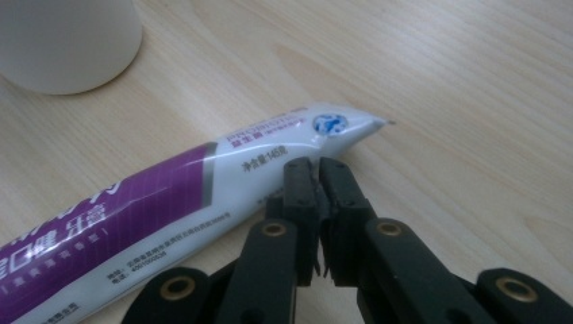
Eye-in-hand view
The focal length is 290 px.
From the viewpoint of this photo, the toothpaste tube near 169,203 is eleven centimetres away.
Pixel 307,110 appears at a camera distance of eleven centimetres.
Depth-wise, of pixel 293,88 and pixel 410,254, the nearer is pixel 410,254.
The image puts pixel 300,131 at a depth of ten centimetres.
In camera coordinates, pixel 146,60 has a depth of sixteen centimetres.
